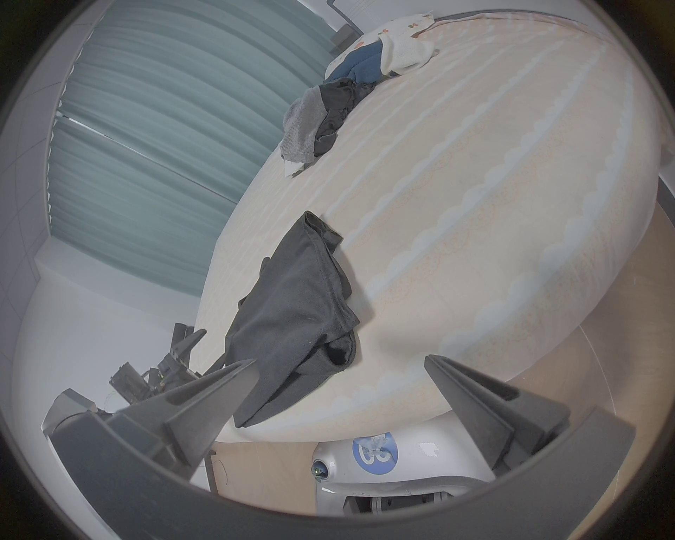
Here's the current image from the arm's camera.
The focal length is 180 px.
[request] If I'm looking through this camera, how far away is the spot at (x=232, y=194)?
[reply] 150.3 cm
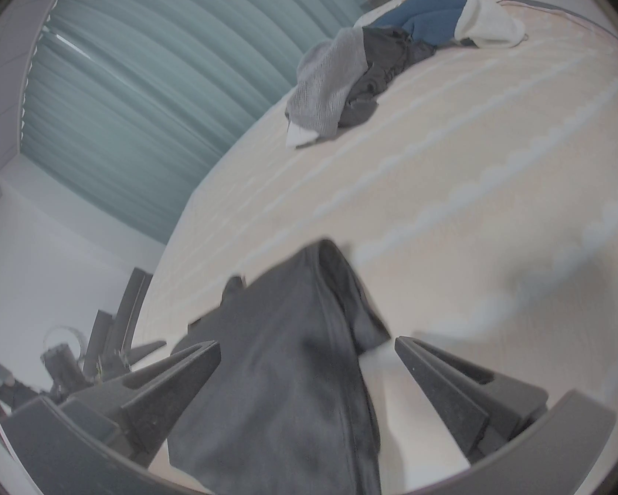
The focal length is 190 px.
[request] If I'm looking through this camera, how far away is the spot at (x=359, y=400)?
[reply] 9.1 cm
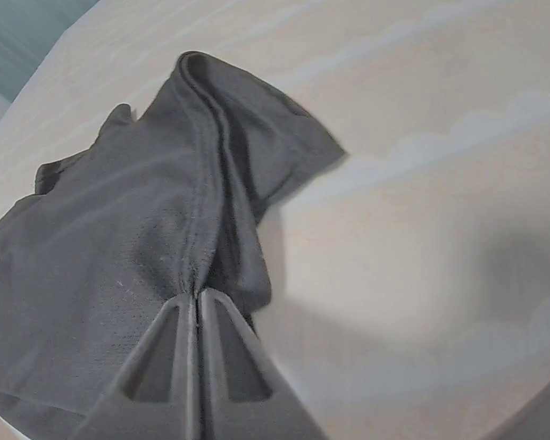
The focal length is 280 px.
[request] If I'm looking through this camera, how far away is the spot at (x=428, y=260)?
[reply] 9.8 cm
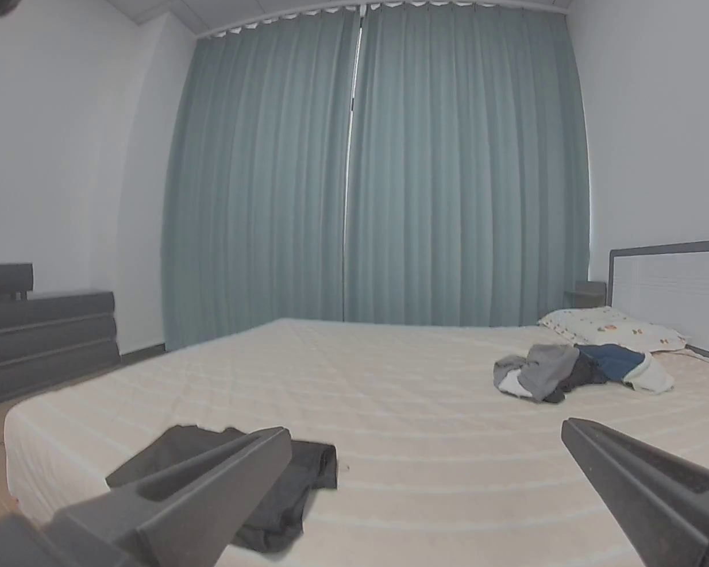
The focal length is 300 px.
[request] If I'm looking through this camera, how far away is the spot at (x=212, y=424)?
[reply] 57.2 cm
